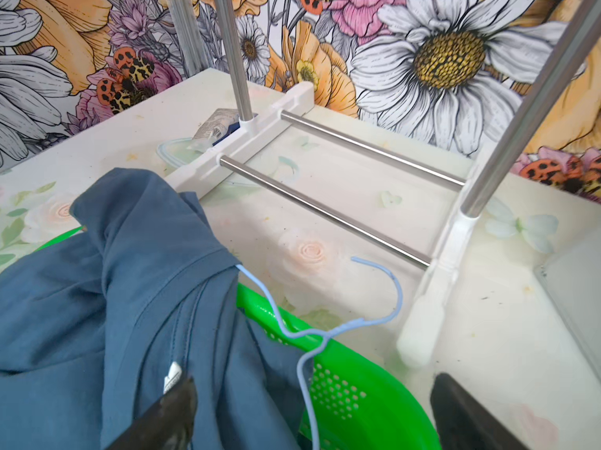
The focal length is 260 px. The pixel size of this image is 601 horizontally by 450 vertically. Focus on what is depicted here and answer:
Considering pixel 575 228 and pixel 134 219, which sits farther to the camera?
pixel 575 228

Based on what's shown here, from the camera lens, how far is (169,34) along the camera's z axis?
69.7 centimetres

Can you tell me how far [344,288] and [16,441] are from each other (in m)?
0.277

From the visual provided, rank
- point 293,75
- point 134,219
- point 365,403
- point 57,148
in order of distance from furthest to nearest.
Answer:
1. point 293,75
2. point 57,148
3. point 134,219
4. point 365,403

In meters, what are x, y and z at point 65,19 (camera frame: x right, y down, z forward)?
(-0.444, -0.364, 0.542)

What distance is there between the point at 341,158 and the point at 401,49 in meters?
0.198

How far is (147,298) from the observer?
0.182 metres

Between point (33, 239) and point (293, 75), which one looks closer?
point (33, 239)

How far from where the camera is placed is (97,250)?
23.1 centimetres

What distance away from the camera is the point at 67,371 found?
163 mm

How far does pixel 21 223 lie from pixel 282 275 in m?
0.396

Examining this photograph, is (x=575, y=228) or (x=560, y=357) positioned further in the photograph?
(x=575, y=228)

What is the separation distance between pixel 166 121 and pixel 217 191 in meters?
0.246

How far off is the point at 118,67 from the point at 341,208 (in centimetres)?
61.4

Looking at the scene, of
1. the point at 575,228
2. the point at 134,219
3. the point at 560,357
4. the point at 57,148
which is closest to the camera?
the point at 134,219

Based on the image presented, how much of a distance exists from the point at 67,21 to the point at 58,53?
57 millimetres

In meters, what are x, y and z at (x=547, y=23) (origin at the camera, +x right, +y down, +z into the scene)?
(0.322, -0.244, 0.335)

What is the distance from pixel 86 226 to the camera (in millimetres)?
234

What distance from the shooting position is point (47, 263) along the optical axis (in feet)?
0.692

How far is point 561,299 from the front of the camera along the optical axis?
0.290 meters

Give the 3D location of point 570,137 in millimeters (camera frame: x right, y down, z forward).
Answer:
(412, -125, 385)

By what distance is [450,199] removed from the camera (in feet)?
1.333

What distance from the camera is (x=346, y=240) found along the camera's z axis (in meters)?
0.372
